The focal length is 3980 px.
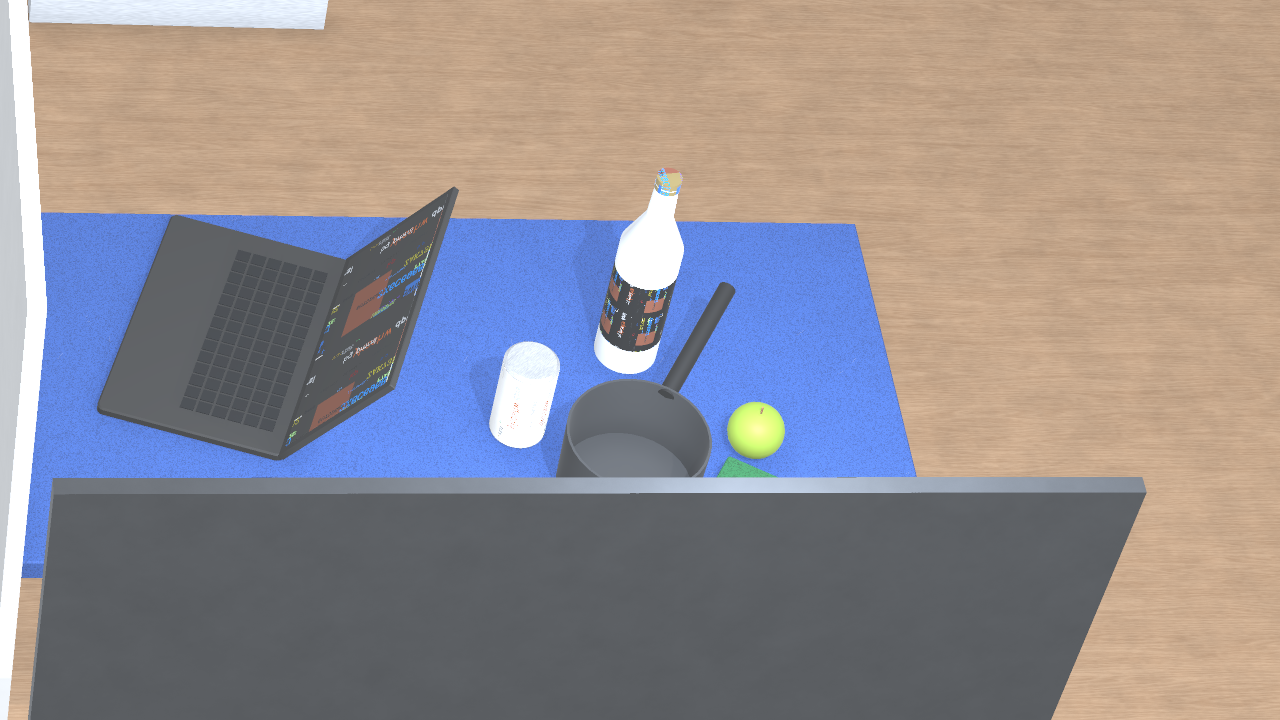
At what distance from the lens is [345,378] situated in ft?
14.96

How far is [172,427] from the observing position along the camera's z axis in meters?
4.57

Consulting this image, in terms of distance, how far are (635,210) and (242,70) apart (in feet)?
2.08

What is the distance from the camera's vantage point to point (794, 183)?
6.08 metres

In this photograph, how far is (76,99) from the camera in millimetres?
5935

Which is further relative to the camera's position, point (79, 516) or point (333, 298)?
point (333, 298)

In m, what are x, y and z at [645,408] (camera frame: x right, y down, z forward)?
(0.006, 0.057, 4.665)

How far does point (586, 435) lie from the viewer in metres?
4.68

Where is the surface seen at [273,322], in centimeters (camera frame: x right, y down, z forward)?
(-43.3, -4.4, 470.5)

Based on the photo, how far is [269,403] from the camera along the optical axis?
15.160 feet

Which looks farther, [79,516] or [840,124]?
[840,124]

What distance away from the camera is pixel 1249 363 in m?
6.00

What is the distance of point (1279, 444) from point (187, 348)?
1.93 m

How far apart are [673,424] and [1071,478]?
0.77 metres

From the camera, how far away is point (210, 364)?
4.65m

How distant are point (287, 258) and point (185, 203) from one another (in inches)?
42.83
